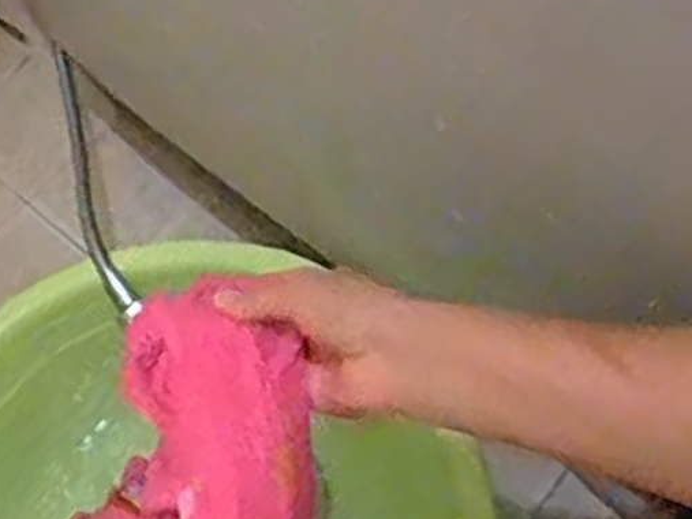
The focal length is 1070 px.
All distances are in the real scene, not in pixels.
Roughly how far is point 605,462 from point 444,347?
8.5cm

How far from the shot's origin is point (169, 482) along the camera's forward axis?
535mm

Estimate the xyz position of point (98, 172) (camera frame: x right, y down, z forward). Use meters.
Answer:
(-0.275, -0.096, 1.174)

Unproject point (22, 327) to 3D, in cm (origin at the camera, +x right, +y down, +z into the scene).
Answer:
(-26.4, 5.5, 86.9)

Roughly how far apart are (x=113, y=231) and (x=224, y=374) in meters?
0.61

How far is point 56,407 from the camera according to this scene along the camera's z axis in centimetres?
84.6

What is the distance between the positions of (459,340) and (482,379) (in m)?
0.02

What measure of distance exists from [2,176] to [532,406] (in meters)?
0.84

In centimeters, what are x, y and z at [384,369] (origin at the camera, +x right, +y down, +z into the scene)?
(1.8, 5.2, 52.1)

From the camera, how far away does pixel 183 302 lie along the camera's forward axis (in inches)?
24.06

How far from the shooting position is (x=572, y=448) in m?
0.49

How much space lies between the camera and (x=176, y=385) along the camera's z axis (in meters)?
0.56

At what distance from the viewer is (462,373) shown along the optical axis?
1.660ft

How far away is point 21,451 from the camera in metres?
0.83

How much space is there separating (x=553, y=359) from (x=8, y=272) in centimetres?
79.3

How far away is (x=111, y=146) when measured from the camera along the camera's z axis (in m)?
1.17

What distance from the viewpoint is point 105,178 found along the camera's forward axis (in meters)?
1.17
